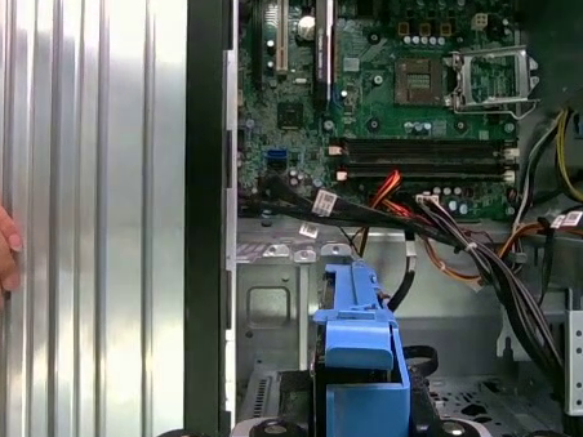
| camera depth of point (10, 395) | 45.6 centimeters |
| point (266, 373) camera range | 44.7 centimeters |
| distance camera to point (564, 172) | 40.2 centimeters |
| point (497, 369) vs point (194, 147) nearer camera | Point (194, 147) |
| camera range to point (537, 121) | 43.8 centimeters |
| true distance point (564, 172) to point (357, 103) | 17.9 centimeters |
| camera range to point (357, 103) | 42.9 centimeters |
